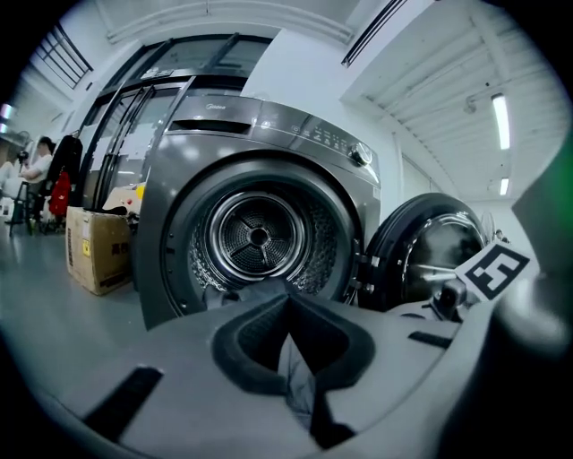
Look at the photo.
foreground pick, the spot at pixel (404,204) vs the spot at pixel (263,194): the spot at pixel (404,204)
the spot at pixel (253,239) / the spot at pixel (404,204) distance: 67.7 cm
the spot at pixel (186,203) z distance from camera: 22.5 cm
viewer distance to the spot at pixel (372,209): 34.6 cm
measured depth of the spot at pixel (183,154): 20.9 cm
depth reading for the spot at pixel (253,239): 73.3 cm
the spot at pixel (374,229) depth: 35.4 cm
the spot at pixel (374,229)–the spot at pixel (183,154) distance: 50.7 cm
